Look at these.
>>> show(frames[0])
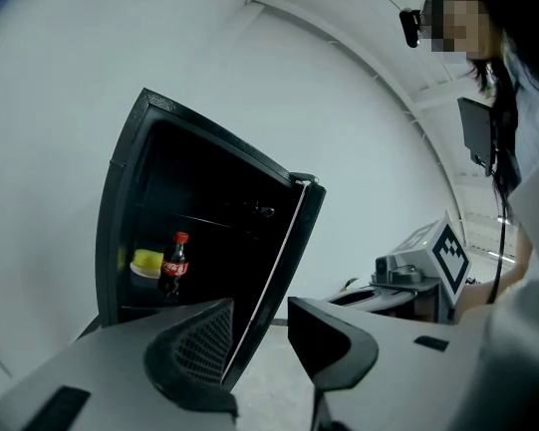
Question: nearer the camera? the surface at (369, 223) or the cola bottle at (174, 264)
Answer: the cola bottle at (174, 264)

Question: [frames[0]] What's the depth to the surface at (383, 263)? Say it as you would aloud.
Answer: one hundred fifty millimetres

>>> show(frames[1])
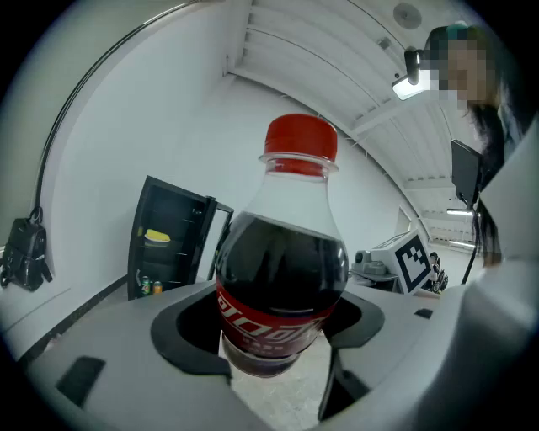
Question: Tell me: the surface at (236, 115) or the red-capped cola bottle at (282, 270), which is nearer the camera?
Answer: the red-capped cola bottle at (282, 270)

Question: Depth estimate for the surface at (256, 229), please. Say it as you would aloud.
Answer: eighty-five millimetres

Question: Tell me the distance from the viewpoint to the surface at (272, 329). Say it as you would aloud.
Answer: seventy-four millimetres

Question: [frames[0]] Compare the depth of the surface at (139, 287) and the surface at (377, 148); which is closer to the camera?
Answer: the surface at (139, 287)

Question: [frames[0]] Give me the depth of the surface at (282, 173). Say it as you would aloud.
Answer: three hundred thirty-two millimetres

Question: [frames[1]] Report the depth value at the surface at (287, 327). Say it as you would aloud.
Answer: seventy-four millimetres

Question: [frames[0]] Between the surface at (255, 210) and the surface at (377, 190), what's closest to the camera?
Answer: the surface at (255, 210)

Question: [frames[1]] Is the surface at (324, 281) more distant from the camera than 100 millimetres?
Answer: nope

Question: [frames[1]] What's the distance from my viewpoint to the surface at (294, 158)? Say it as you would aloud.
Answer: seventy-nine millimetres

